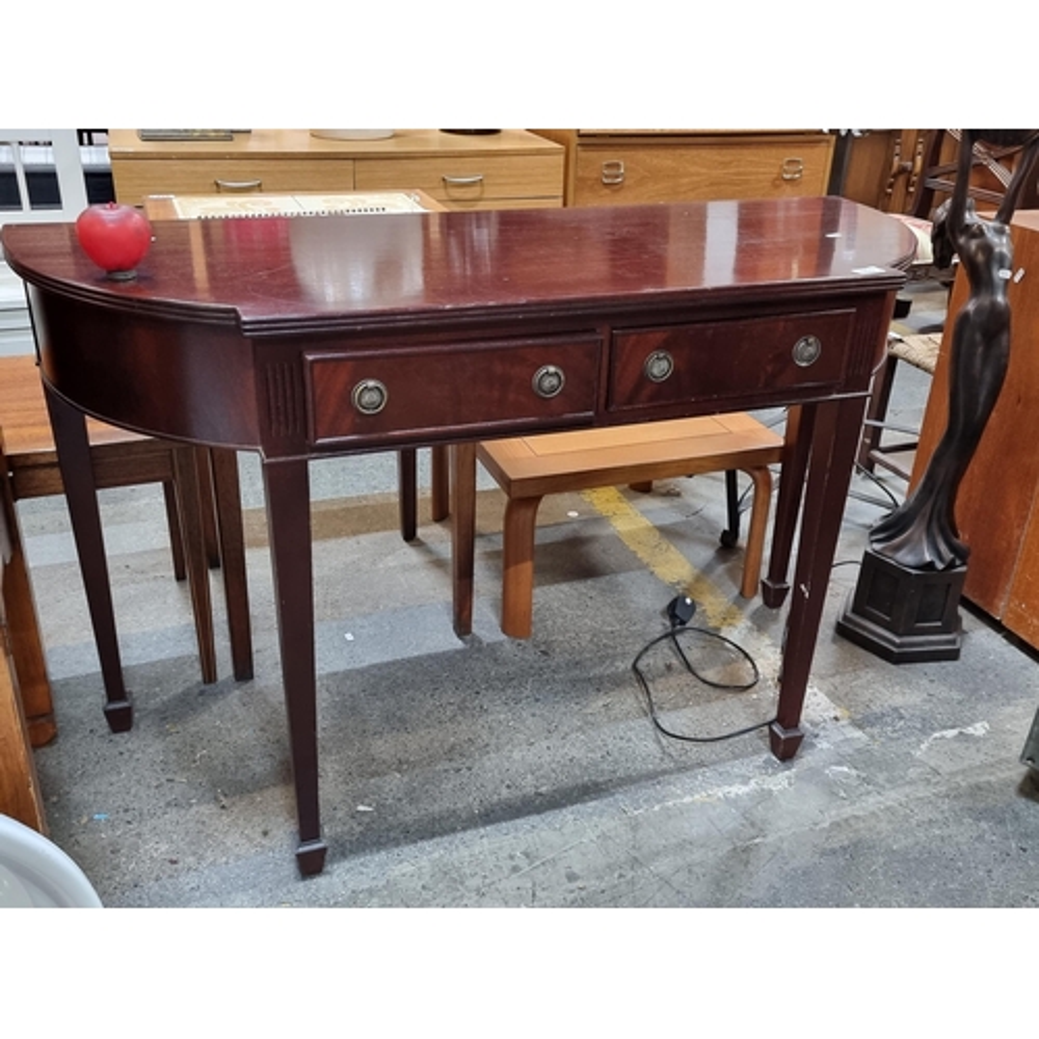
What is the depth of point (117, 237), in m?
1.235
